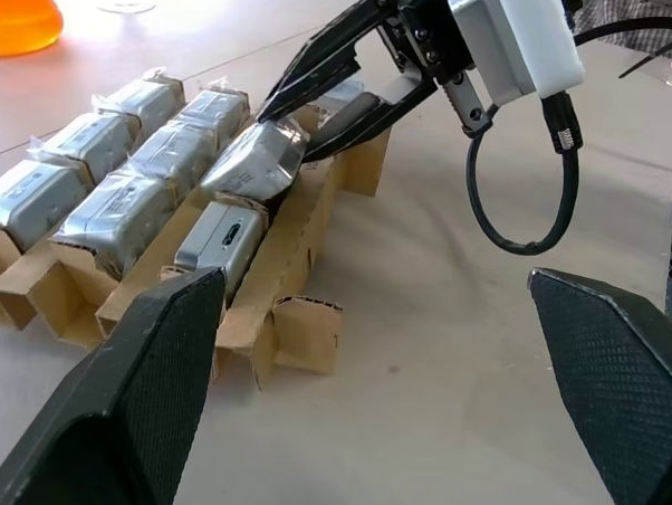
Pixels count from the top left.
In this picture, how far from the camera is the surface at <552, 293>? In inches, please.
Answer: 3.6
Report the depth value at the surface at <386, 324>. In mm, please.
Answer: 202
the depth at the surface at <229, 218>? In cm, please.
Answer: 18.8
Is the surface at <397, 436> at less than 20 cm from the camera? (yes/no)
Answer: Yes.
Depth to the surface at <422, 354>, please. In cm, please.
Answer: 19.2
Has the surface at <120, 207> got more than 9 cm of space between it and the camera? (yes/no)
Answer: Yes.
